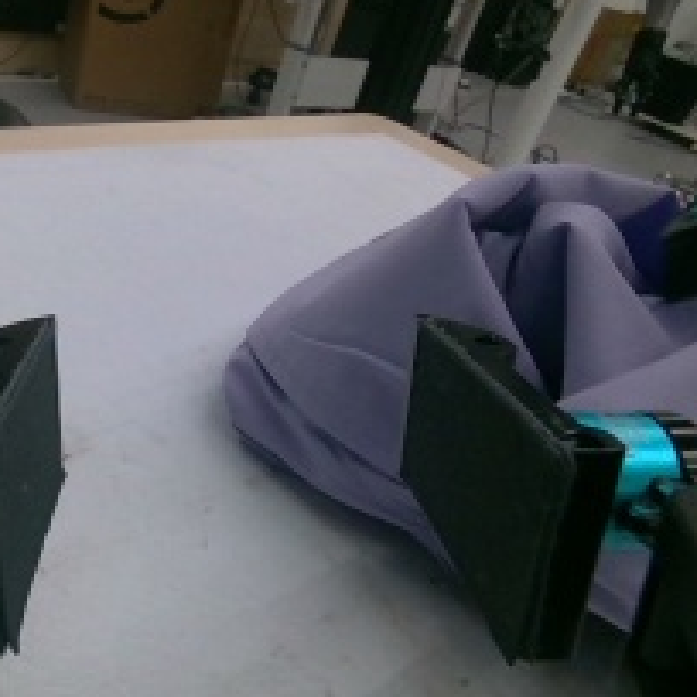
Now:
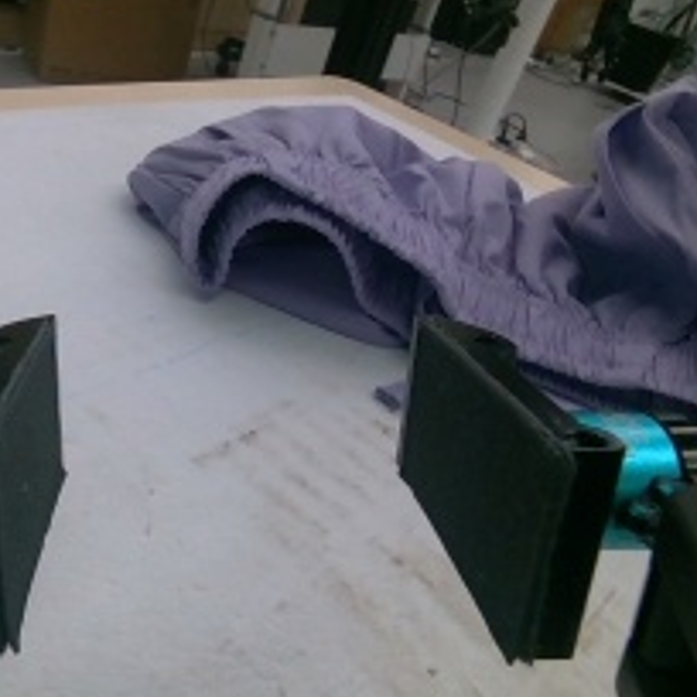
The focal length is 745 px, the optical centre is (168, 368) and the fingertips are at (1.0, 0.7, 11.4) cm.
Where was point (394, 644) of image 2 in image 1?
[431, 655]
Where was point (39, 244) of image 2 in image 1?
[99, 278]
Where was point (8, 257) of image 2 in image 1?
[72, 291]
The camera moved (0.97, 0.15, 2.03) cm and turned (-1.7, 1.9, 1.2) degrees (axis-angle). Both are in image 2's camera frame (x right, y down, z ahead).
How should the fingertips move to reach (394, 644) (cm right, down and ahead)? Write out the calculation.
In image 1: (431, 655)
Lens distortion: small
Without the rotation = (431, 655) rotated by (1.7, -1.9, -1.2) degrees = (406, 622)
Shift in y = 622 - 644 = -22 px
Pixels from centre = 622 - 368 = 254 px
Depth = (focal length * move down - pixels from centre * move ahead) / shift = (745 * 0.15 - 254 * 2.03) / (-22) = (111.75 - 515.62) / (-22) = -403.87 / (-22) = 18.4 cm
Right of the camera = (x - centre x) * depth / focal length = (394 - 168) * 18.4 / 745 = 5.6 cm
Down from the camera = (y - centre y) * depth / focal length = (644 - 368) * 18.4 / 745 = 6.8 cm
From the fingertips = (right, down, depth) - fingertips = (5.6, 6.8, 18.4) - (1.0, 0.7, 11.4) = (4.6, 6.1, 7.0) cm
Between the fingers? no
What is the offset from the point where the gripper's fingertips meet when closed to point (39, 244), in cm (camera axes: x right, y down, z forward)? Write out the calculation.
In image 1: (99, 278)
Lens distortion: small
Without the rotation = (99, 278) rotated by (1.7, -1.9, -1.2) degrees = (72, 257)
Shift in x = 72 - 39 = 33 px
Pixels from centre = 72 - 168 = -96 px
Depth = (focal length * move right - pixels from centre * move ahead) / shift = (745 * 0.97 - (-96) * 2.03) / 33 = (722.65 - (-194.88)) / 33 = 917.53 / 33 = 27.8 cm
Right of the camera = (x - centre x) * depth / focal length = (39 - 168) * 27.8 / 745 = -4.8 cm
Down from the camera = (y - centre y) * depth / focal length = (244 - 368) * 27.8 / 745 = -4.6 cm
From the fingertips = (right, down, depth) - fingertips = (-4.8, -4.6, 27.8) - (1.0, 0.7, 11.4) = (-5.8, -5.3, 16.4) cm
Between the fingers? no
